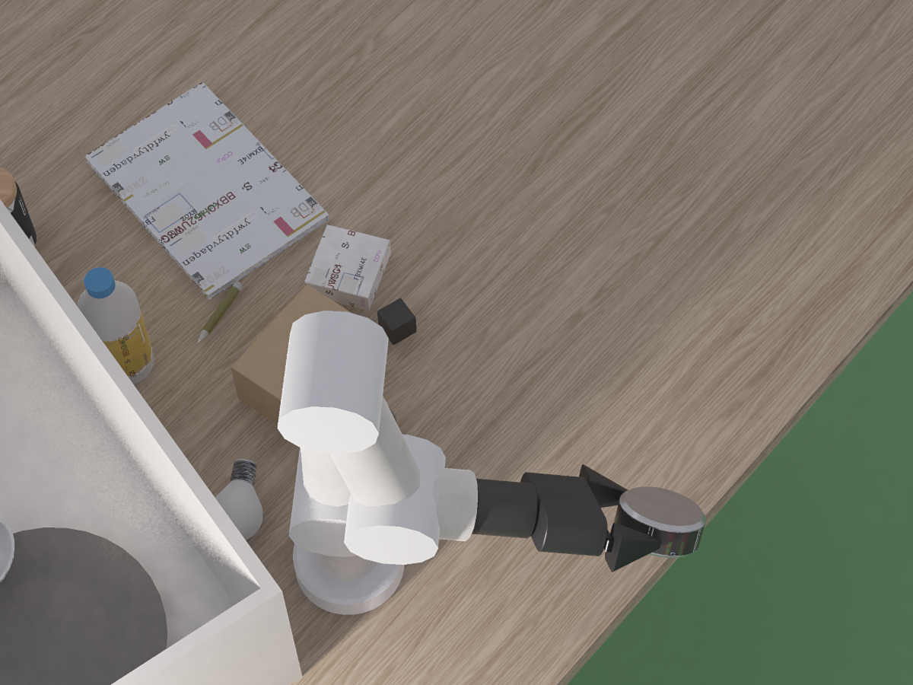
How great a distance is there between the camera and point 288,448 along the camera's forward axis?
205.9cm

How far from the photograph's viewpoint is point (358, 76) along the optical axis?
90.95 inches

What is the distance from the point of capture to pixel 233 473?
79.03 inches

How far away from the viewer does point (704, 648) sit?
2.90 m

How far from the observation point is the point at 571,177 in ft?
7.32

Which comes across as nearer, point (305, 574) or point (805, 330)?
point (305, 574)

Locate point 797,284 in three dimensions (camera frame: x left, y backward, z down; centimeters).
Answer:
(-38.2, -215.4, -6.5)

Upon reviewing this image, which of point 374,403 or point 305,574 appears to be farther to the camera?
point 305,574

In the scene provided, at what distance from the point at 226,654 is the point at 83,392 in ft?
1.46

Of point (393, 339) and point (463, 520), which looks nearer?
point (463, 520)

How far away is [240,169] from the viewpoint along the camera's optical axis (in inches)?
87.85

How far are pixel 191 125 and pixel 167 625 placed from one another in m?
0.62

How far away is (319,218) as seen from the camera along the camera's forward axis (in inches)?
86.44

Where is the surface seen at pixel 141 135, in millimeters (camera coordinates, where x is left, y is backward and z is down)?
(370, -2258, -244)

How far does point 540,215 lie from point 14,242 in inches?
23.90

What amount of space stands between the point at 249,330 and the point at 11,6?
56.6cm

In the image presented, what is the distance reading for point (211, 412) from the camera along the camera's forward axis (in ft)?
6.83

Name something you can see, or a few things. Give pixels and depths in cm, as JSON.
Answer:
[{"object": "bulb", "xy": [242, 498], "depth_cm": 197.0}, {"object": "can", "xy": [663, 519], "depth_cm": 181.5}]
